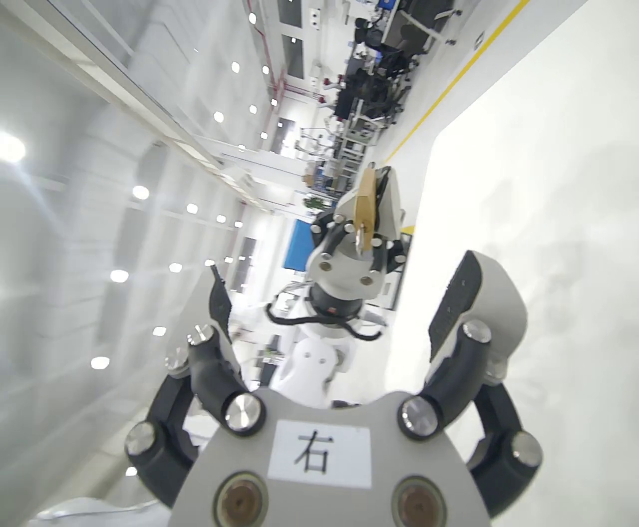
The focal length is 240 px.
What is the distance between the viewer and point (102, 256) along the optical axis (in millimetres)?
3164

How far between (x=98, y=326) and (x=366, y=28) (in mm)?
5632

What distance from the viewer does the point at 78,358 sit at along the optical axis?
2997 mm

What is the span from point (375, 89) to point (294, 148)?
9.442ft

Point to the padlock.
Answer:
(365, 205)

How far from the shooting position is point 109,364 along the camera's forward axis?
3490 millimetres

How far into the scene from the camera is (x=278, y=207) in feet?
21.061

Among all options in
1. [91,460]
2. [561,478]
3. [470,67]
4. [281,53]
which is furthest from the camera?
[281,53]

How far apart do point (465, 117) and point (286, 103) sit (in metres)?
6.936

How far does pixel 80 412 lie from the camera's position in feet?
10.070

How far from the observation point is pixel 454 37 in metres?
2.306

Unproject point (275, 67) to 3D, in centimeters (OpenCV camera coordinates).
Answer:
(-128.1, -464.5, 586.5)

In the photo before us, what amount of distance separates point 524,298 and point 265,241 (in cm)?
644.8

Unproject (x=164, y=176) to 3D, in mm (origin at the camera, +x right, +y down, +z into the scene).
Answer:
(-2784, -1290, 3996)

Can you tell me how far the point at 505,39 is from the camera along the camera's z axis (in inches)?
57.31

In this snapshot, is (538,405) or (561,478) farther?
(538,405)

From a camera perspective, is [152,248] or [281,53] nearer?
[152,248]

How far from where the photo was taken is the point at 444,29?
8.639 ft

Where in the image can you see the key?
(361, 234)
